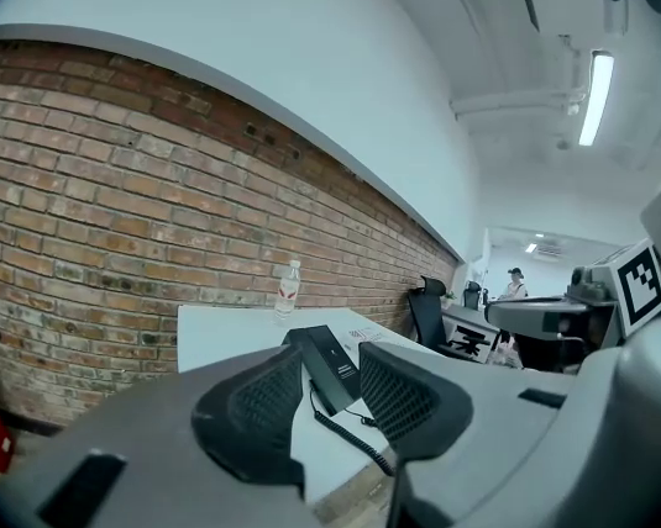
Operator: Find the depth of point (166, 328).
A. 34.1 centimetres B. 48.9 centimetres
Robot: B
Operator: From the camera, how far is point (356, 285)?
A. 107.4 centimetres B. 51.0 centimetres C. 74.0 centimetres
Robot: A
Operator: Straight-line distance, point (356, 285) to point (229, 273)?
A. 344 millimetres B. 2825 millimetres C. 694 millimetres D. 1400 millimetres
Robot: C
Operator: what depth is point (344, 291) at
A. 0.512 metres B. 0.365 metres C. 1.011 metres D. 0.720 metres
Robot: C
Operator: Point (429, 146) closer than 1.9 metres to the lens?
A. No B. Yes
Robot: B
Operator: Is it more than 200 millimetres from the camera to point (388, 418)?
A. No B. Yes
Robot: A
